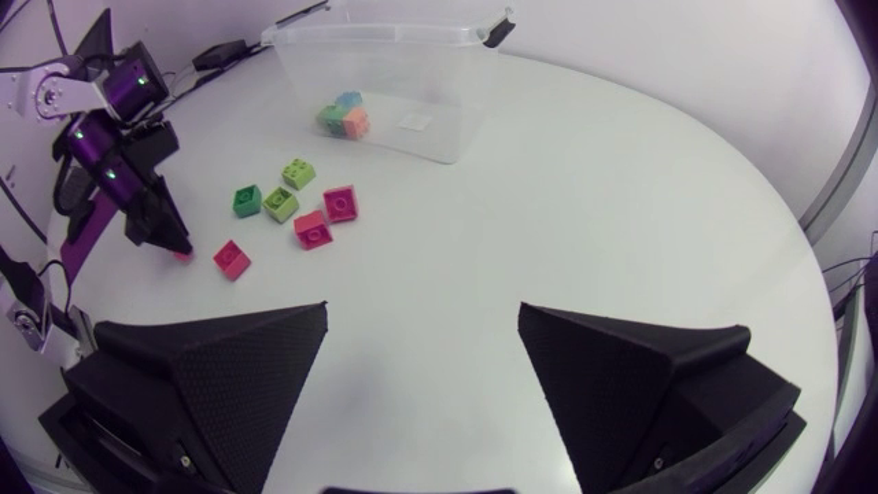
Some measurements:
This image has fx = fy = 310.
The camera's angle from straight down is 34°.
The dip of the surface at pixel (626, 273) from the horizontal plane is 0°.
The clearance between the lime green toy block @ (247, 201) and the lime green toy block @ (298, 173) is 3.6 cm.
